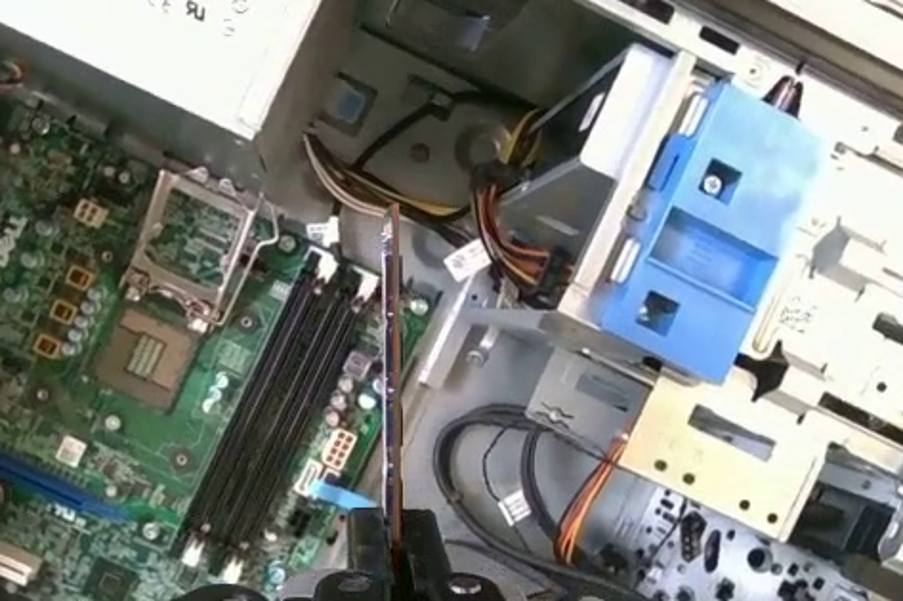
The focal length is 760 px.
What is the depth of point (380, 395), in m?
0.371
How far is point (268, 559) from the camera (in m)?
0.376
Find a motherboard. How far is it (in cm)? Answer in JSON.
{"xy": [123, 414], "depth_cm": 36.9}
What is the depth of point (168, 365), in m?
0.367
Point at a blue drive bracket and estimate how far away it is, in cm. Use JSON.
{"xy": [722, 201], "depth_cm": 22.5}
